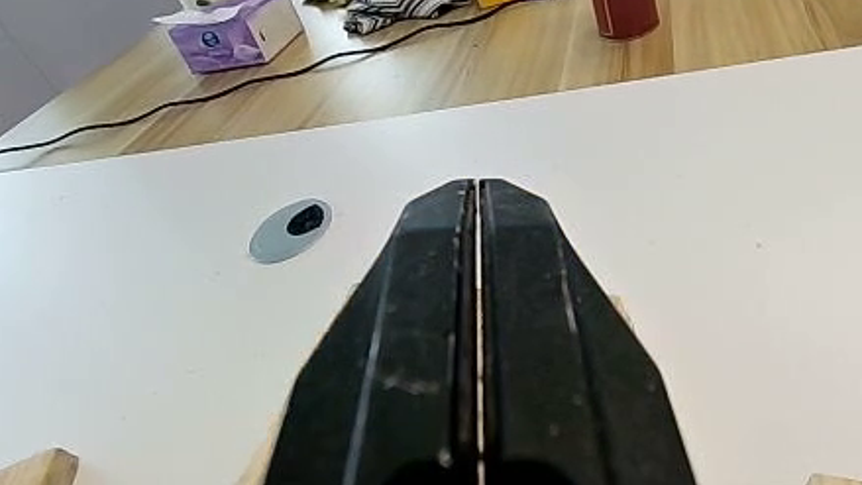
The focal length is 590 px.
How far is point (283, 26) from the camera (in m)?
0.762
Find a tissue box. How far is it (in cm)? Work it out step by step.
Location: (244, 32)
Edge pixels: (177, 48), (297, 18)
Size in pixels = sqrt((297 - 177)**2 + (48 - 18)**2) = 124 px
True size ~ 15.3 cm
Depth = focal length * true size / size in pixels = 590 * 15.3 / 124 = 72.8 cm
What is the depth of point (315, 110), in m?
0.585
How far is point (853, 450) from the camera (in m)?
0.199
